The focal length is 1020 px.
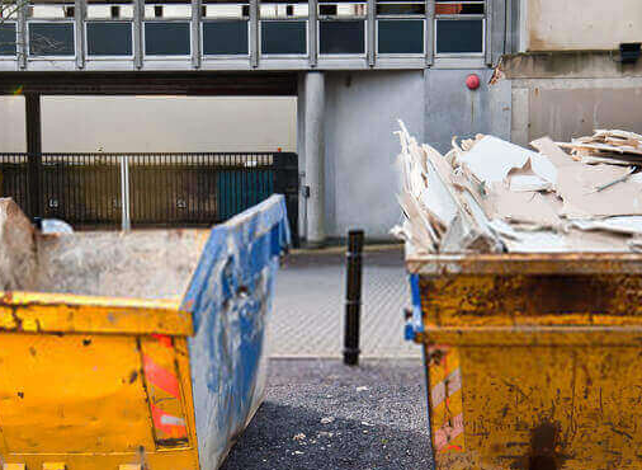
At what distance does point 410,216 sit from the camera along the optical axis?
16.2ft

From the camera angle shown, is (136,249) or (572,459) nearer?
(572,459)

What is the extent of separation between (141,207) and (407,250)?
27257 mm

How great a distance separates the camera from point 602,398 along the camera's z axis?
181 inches

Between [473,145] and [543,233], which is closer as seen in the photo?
[543,233]

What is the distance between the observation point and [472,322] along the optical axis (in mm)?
4415

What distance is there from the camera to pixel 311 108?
1052 inches

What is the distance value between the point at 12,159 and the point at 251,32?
9.19m

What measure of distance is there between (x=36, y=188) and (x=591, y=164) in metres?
26.8

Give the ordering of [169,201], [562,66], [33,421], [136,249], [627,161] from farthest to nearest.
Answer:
[169,201] → [562,66] → [136,249] → [627,161] → [33,421]

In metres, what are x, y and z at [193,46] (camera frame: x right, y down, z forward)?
(-3.33, -4.89, 26.82)

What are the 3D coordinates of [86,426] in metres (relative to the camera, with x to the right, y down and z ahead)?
(-1.05, 0.86, 4.51)

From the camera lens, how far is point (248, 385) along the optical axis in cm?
590

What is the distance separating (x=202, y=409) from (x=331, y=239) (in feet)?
74.7

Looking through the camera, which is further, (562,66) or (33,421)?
(562,66)

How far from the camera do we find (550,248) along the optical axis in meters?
4.44

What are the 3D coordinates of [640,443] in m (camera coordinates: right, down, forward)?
(1.46, 0.96, 4.70)

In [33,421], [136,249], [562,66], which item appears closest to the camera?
[33,421]

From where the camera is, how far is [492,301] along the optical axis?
4386 millimetres

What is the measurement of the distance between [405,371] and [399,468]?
264cm

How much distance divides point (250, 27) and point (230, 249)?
22493 millimetres

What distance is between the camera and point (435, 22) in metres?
26.7

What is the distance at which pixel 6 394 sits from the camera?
175 inches
